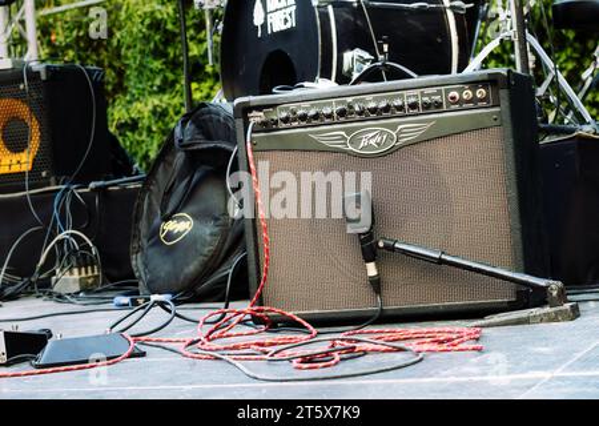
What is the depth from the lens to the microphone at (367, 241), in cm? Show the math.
Edge pixels: (364, 189), (375, 294)
Physical size parallel to the image plane ≈ 19.4 cm
Apparent size = √((375 − 364)² + (294 − 189)²) = 106 px
Focal length ≈ 1040 px
Distance from the camera = focal length × physical size / apparent size = 1040 × 19.4 / 106 = 190.3 cm
